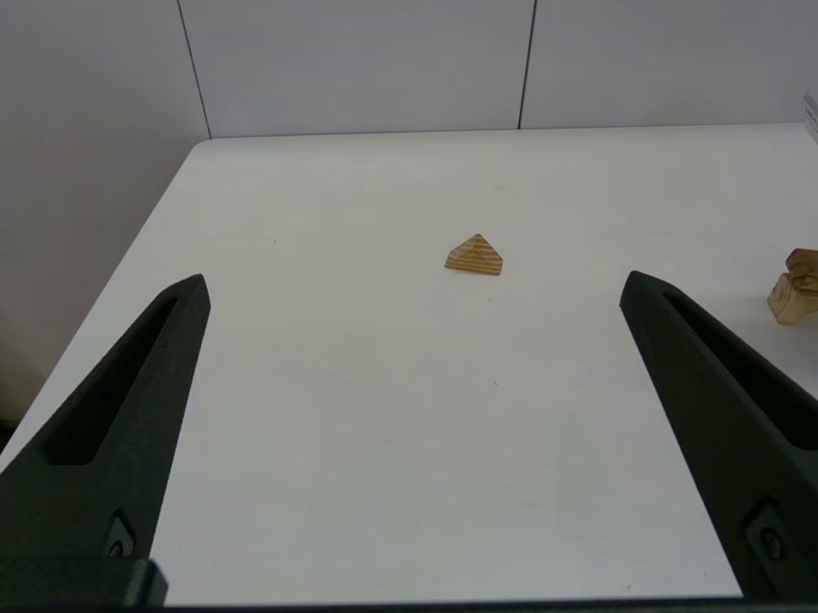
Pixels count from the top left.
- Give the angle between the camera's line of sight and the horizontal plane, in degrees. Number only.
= 40
